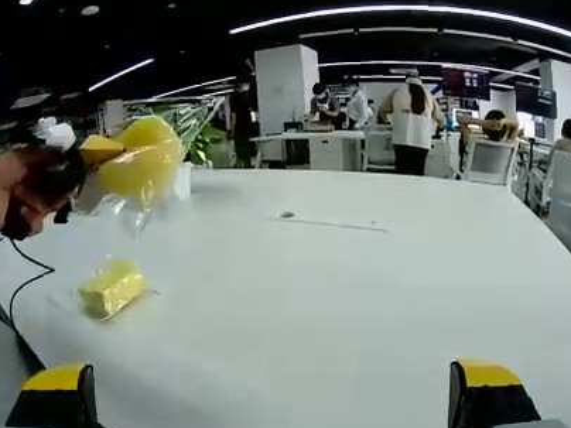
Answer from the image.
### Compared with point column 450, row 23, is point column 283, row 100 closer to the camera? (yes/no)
no

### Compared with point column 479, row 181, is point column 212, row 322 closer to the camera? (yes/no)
yes

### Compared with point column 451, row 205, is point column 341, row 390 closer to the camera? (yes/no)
yes

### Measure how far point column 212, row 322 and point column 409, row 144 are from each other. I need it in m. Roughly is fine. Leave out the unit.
2.6

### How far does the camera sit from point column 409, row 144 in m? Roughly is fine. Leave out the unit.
2.5

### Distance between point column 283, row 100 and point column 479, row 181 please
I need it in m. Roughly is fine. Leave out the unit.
4.3

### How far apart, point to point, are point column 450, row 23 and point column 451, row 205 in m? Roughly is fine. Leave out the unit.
4.7

